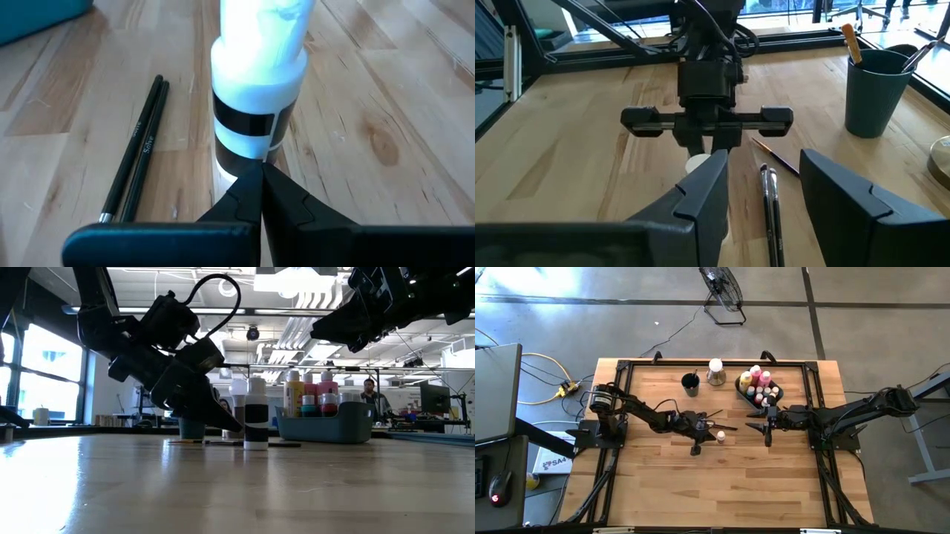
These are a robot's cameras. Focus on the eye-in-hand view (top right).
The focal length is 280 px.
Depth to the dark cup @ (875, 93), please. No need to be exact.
35 centimetres
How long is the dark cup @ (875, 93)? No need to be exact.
12 centimetres
